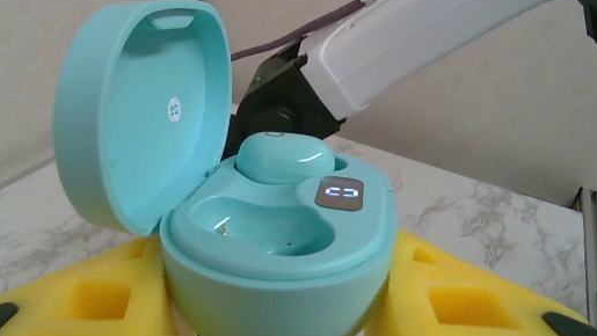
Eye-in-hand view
- Which way should I slide the picture under the crop box to centre the lid, right or left?
- Right.
- When the lid and the small teal plastic earbud @ (272, 159) are slid together sideways, which edge of the small teal plastic earbud @ (272, 159) makes contact, left or right?
- Left.
